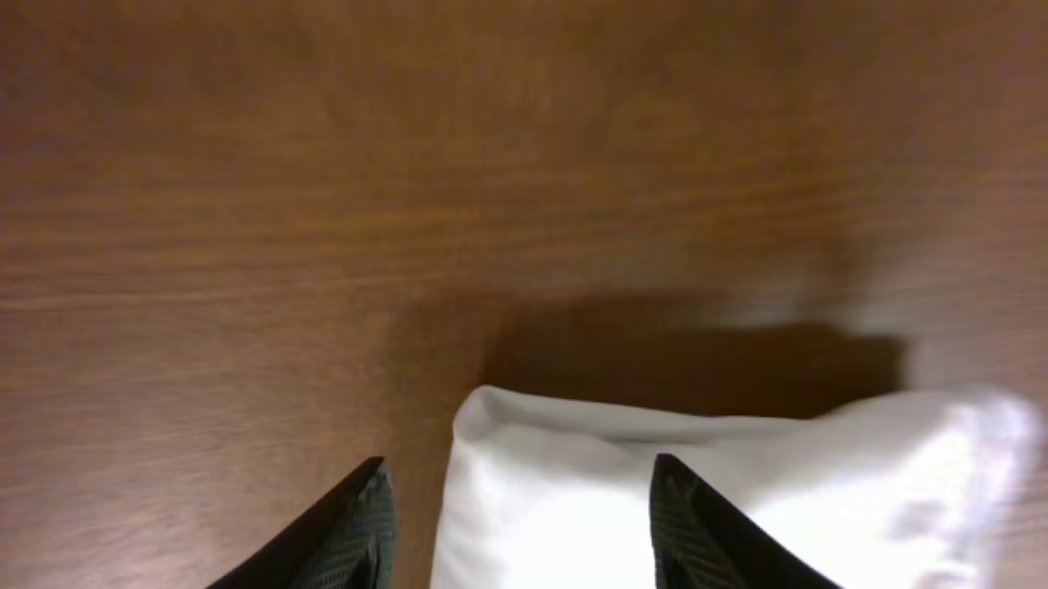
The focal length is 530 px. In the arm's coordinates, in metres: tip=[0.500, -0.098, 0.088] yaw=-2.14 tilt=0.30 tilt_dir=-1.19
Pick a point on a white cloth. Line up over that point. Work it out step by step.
White cloth: at (878, 483)
Going straight down, the gripper lands at: (476, 335)
Error right in the image ≈ 0.143 m
Error up in the image ≈ -0.052 m
Image right, in the arm's axes = (cos(yaw), sin(yaw)) = (cos(-2.14), sin(-2.14)) = (-0.539, -0.842)
Image up, in the arm's axes = (-sin(yaw), cos(yaw)) = (0.842, -0.539)
Move = error right × image right + error up × image up = 0.143 × (-0.539, -0.842) + (-0.052) × (0.842, -0.539) = (-0.121, -0.092) m
Goal = tip + move = (0.500, -0.098) + (-0.121, -0.092) = (0.379, -0.190) m
Length of the move = √((-0.121)² + (-0.092)²) = 0.152 m
Lined up before moving (within 0.02 m)? 0.152 ≥ 0.02, so no
